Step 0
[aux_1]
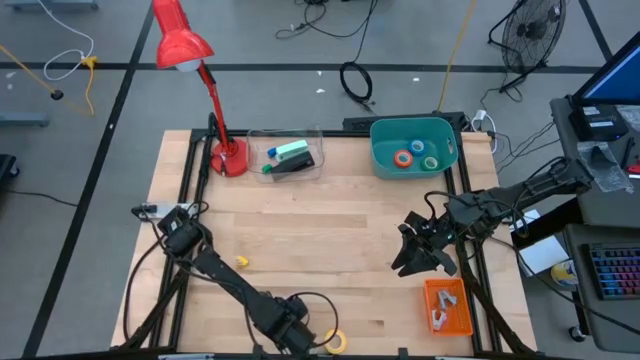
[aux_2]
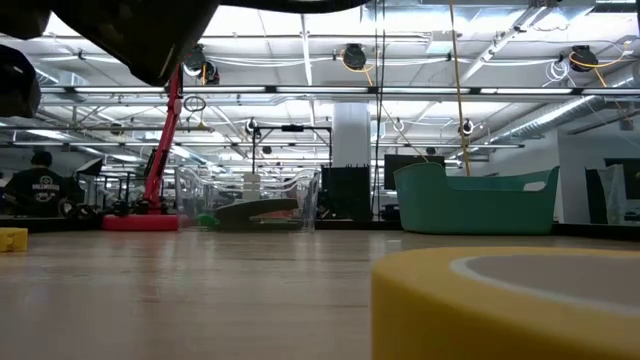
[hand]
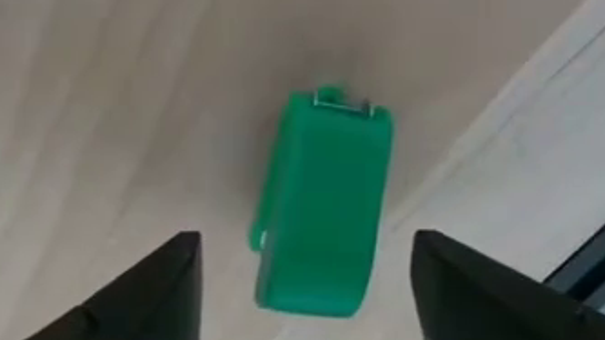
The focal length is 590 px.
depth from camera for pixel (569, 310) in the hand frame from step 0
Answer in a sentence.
It's roughly 0.077 m from the lens.
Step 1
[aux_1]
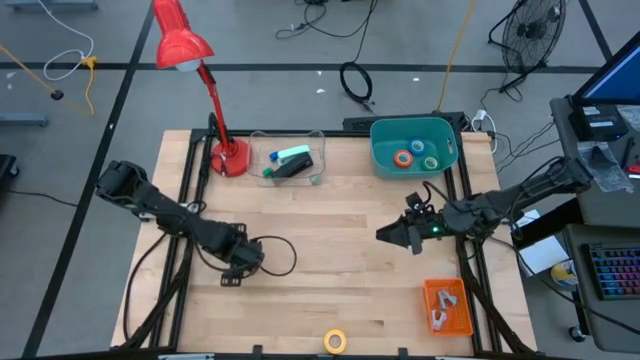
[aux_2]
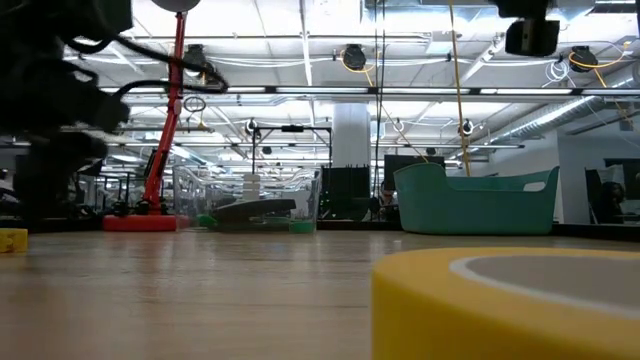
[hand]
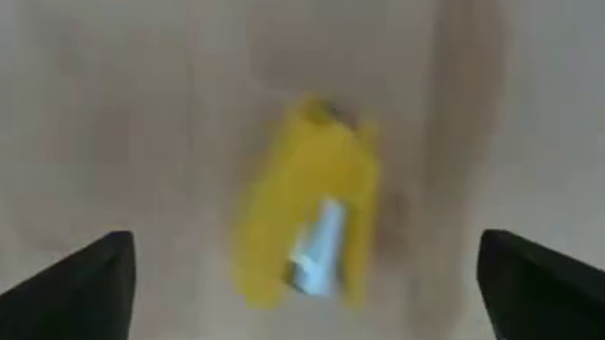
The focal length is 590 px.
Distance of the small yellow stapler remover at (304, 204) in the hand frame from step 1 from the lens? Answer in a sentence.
That's 0.115 m.
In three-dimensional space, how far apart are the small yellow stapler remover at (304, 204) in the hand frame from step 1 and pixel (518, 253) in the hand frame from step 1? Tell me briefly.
roughly 0.039 m
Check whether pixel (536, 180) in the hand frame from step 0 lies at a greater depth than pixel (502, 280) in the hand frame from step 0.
yes
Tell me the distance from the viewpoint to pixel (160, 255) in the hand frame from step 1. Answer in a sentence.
It's about 0.128 m away.
